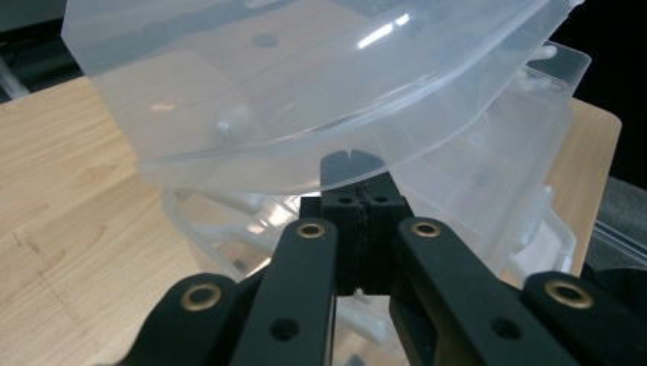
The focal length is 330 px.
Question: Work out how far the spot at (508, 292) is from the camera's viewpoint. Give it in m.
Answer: 0.057

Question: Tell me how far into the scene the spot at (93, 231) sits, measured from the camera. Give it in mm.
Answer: 290

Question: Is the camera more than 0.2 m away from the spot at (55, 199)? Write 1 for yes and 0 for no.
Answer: 1

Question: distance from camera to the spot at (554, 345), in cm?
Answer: 4.6

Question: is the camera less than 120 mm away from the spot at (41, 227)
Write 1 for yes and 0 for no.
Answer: 0

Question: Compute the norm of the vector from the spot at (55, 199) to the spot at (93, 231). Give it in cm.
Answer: 5.9

